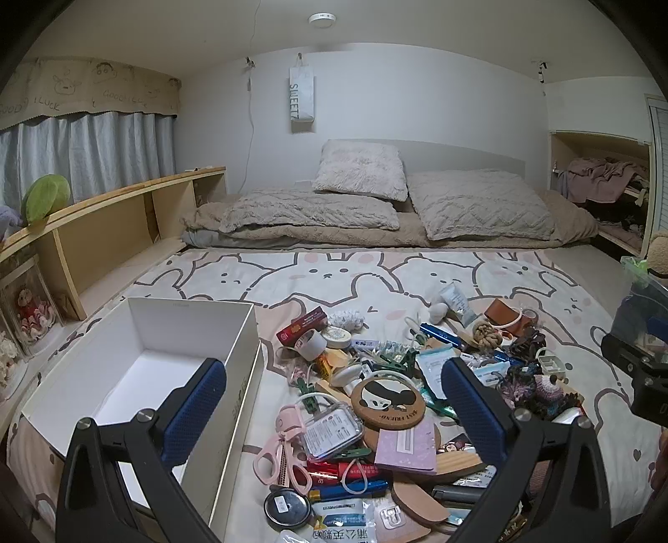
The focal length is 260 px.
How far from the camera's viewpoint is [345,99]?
102.0 centimetres

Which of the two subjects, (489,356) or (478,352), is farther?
(478,352)

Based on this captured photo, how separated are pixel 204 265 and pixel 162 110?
999 millimetres

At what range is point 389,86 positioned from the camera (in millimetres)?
968

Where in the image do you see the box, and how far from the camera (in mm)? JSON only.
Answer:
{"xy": [191, 330], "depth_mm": 383}

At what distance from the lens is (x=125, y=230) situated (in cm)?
80.6

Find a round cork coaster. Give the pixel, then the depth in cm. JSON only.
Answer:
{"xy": [385, 400], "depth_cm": 29.6}

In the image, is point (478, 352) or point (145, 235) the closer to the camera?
point (478, 352)

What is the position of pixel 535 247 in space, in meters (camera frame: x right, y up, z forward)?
(0.838, 0.159, 0.796)

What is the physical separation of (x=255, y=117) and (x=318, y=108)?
329mm

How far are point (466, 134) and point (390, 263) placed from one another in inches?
37.91

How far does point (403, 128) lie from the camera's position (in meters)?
1.07

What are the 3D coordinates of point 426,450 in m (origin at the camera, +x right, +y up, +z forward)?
(0.101, -0.176, 0.221)

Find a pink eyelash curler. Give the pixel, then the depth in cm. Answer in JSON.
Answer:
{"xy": [288, 437], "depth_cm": 25.8}

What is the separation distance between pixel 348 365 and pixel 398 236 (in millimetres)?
648

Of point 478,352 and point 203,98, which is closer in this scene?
point 478,352

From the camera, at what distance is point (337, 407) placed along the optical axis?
0.31 meters

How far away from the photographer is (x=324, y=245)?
2.959ft

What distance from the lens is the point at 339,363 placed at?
0.38m

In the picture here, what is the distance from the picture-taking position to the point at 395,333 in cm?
46.4
